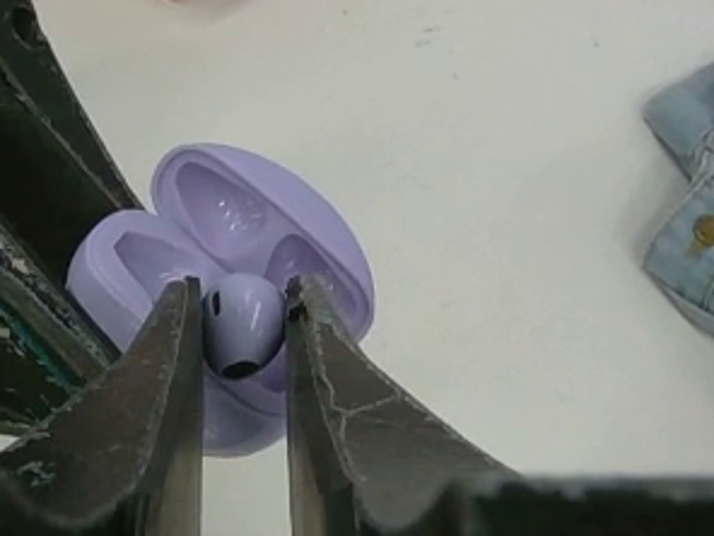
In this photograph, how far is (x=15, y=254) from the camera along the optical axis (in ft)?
0.507

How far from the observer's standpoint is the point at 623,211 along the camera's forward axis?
0.541m

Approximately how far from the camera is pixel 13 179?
18.0 cm

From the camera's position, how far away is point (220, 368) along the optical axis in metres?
0.142

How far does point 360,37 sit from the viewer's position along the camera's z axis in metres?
0.568

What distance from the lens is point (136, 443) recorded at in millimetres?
83

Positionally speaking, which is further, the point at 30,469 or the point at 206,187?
the point at 206,187

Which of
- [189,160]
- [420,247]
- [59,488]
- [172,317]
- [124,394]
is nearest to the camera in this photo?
[59,488]

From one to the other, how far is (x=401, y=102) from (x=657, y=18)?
0.216 meters

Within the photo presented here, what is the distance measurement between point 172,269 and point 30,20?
6.0 centimetres

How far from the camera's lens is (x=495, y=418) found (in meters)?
0.451

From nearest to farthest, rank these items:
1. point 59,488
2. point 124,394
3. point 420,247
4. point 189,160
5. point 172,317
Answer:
point 59,488 < point 124,394 < point 172,317 < point 189,160 < point 420,247

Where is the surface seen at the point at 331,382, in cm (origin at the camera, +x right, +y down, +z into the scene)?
(-0.3, 1.2, 10.1)

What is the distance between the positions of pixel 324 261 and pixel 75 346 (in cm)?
4.5

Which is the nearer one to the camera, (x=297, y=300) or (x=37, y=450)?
(x=37, y=450)

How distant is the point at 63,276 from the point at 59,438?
10.9 centimetres

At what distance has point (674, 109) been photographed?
57.9 cm

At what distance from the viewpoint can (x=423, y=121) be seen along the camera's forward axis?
54.1 centimetres

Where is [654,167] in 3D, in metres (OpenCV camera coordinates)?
(0.173, -0.059, 0.567)

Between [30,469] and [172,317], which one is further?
[172,317]

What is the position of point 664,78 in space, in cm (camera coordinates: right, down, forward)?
(19.5, -12.1, 61.3)

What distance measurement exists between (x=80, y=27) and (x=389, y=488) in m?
0.495
